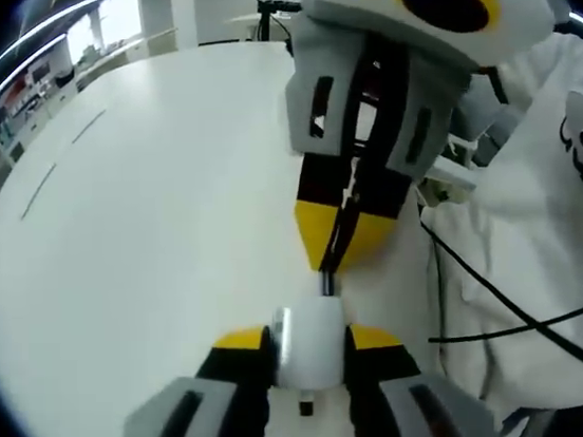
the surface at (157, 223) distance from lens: 16.4cm
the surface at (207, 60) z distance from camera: 43.1cm
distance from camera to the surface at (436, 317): 21.3cm
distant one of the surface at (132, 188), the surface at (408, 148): the surface at (132, 188)
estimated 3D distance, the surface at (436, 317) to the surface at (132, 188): 37.7cm
